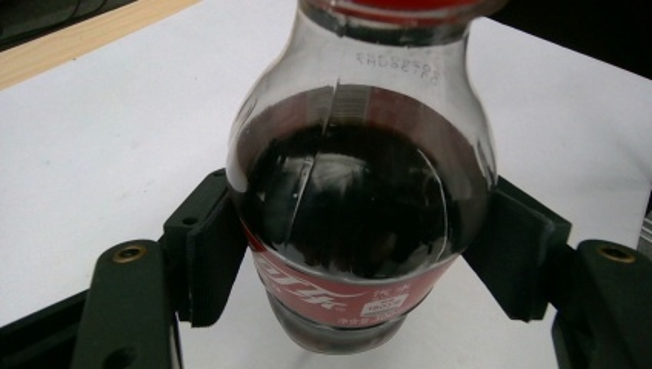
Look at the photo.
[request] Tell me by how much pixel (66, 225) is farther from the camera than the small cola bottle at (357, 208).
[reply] 6.2 in.
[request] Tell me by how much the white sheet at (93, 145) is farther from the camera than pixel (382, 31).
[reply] 8.3 in.
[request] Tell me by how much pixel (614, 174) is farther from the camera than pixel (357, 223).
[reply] 8.4 in.
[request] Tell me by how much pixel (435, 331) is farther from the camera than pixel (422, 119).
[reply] 5.3 in.
